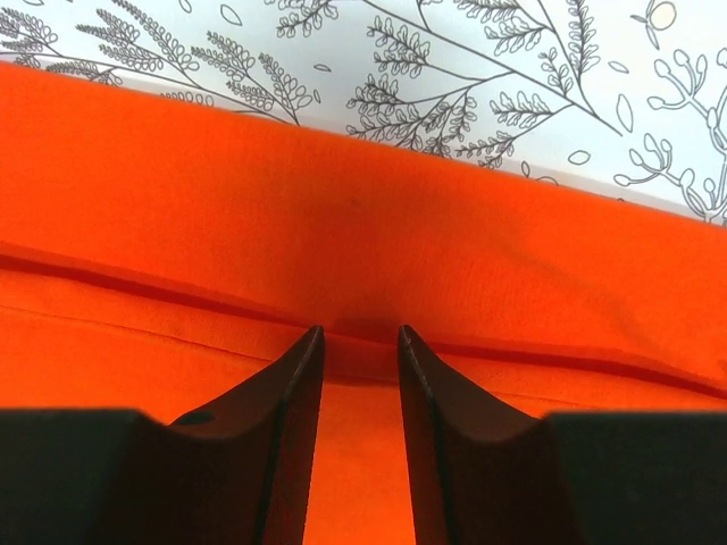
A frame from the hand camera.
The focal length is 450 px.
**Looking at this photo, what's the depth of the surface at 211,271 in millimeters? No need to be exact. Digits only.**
150

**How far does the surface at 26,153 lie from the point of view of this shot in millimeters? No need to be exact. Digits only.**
139

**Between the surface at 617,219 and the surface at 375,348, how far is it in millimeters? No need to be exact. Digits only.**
89

